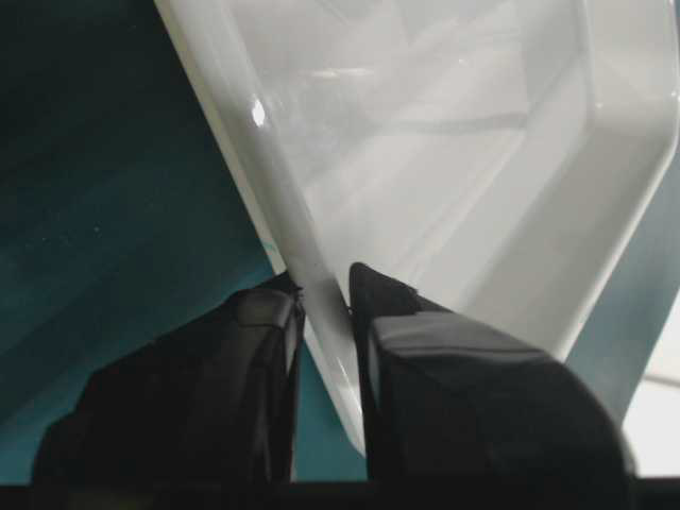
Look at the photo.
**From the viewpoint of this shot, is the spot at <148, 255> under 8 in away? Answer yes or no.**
Yes

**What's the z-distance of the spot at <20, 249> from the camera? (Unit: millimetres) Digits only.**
140

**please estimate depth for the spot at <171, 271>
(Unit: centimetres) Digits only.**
16.8

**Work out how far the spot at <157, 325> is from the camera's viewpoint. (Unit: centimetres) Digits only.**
16.7

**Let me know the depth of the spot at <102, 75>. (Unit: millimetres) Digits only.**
149

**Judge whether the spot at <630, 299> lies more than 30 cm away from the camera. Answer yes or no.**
Yes

